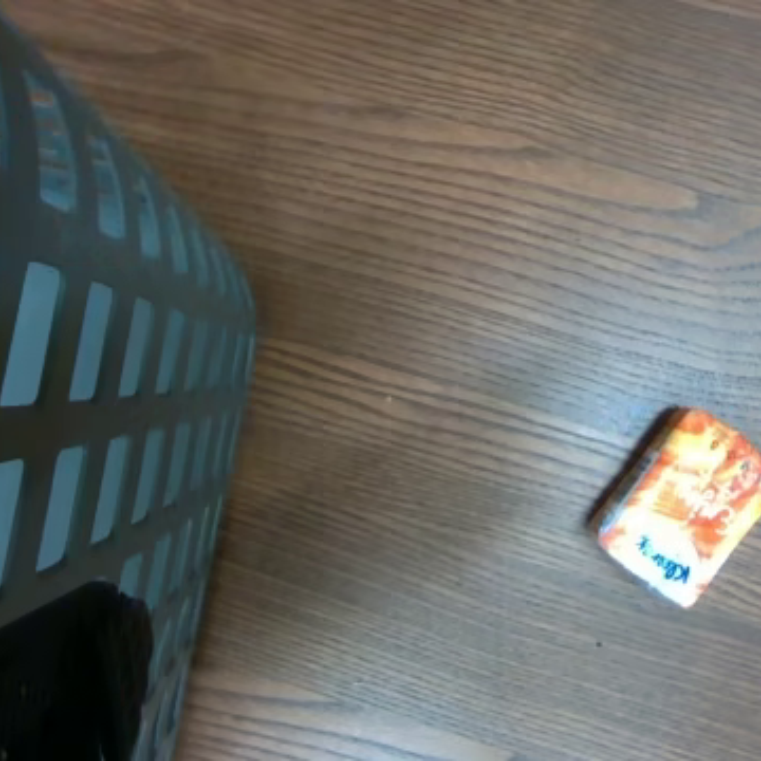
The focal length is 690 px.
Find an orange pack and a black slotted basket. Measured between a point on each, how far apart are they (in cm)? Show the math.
Orange pack: pixel (700, 485), depth ≈ 30.4 cm
Black slotted basket: pixel (20, 328), depth ≈ 11.7 cm
Difference in the image plane ≈ 18.9 cm
Depth difference = 30.4 - 11.7 = 18.7 cm
Total distance = √(difference in the image plane² + depth difference²) = √(18.9² + 18.7²) = 26.6 cm
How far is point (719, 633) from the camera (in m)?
0.33
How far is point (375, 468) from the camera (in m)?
0.33
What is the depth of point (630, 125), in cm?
33.2
